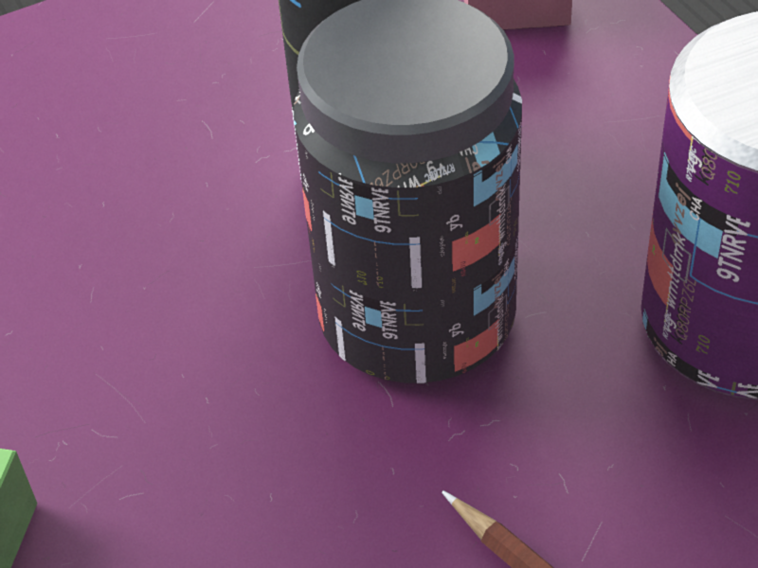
> What's the distance between pixel (273, 412) and the jar at (411, 185)? No need to be exact.
11 cm.
> Tell me the distance from the viewpoint to the jar at (411, 185). No need to be exact.
43 cm.
> What depth does the camera see pixel (333, 316) at? No need to be exact.
49 cm.
